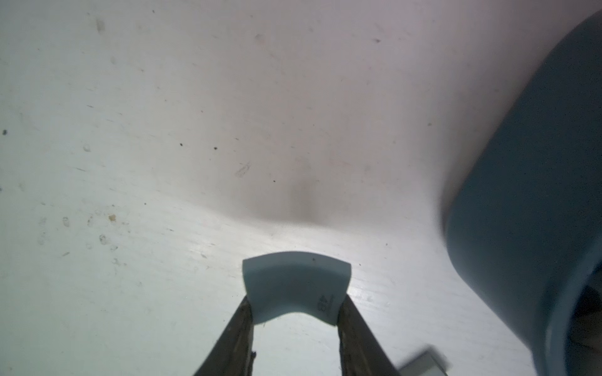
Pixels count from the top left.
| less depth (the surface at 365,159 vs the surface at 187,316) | the surface at 365,159 |
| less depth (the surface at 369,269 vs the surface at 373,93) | the surface at 373,93 |
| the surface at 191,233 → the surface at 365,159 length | 0.107 metres |
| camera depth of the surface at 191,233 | 0.123 metres |
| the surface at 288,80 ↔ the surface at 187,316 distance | 0.147 metres |
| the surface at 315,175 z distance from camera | 0.116 metres |
